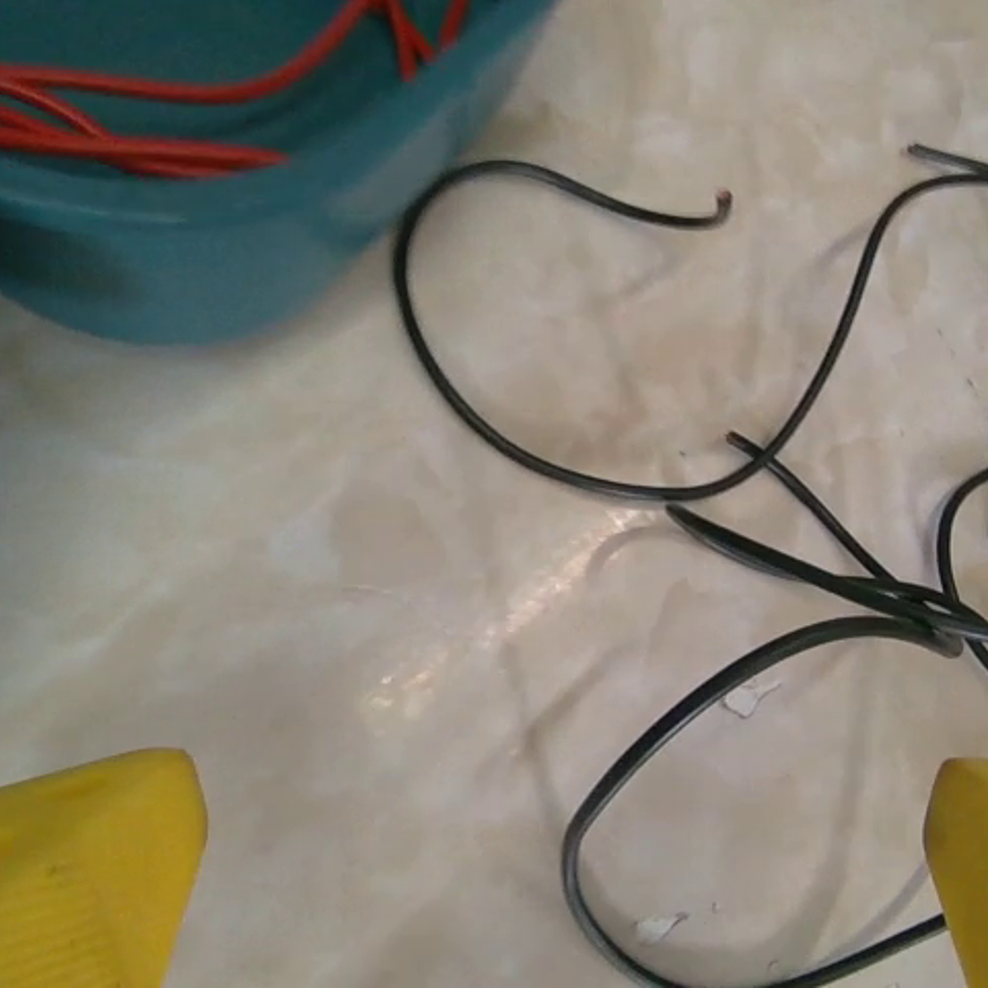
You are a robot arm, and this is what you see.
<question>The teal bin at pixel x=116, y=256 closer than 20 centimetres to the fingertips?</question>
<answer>yes</answer>
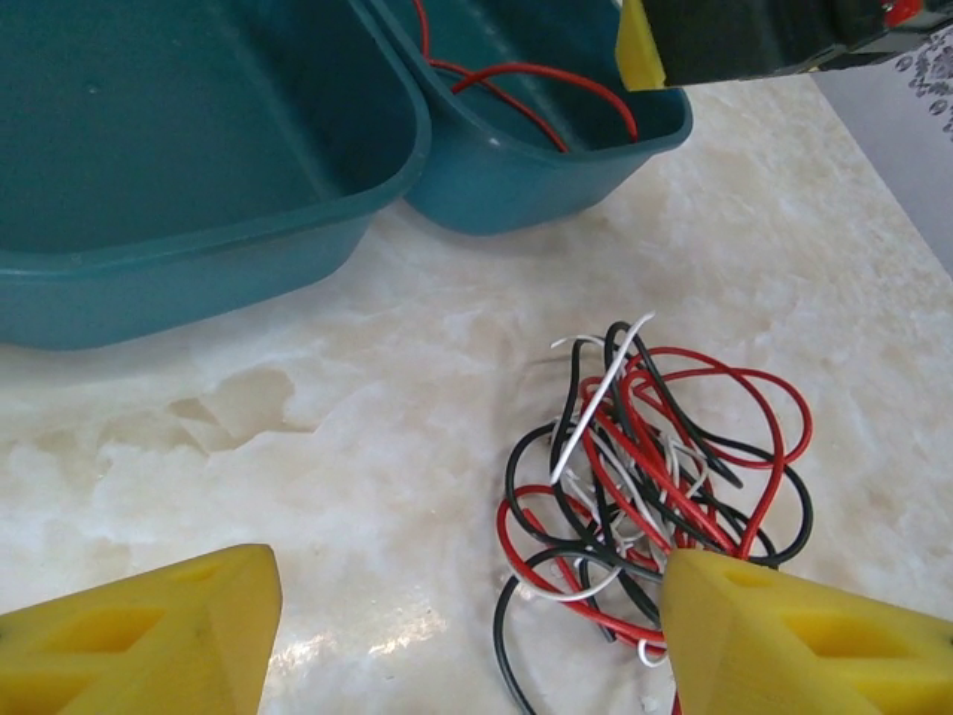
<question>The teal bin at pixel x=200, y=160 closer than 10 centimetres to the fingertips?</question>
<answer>no</answer>
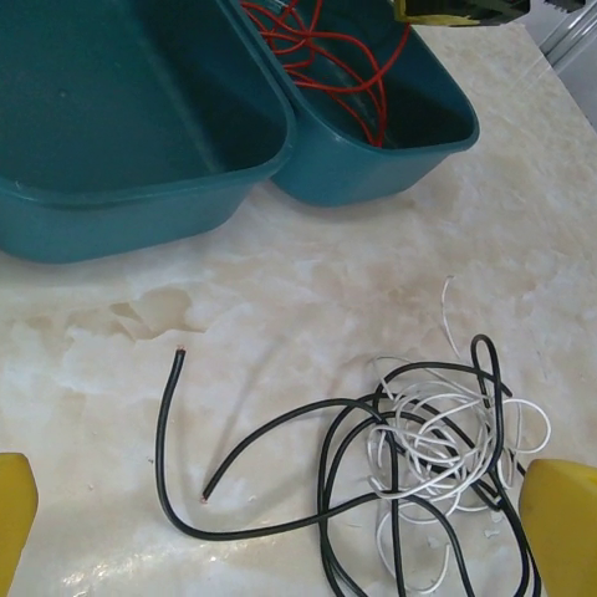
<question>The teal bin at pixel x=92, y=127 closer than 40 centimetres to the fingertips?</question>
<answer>yes</answer>
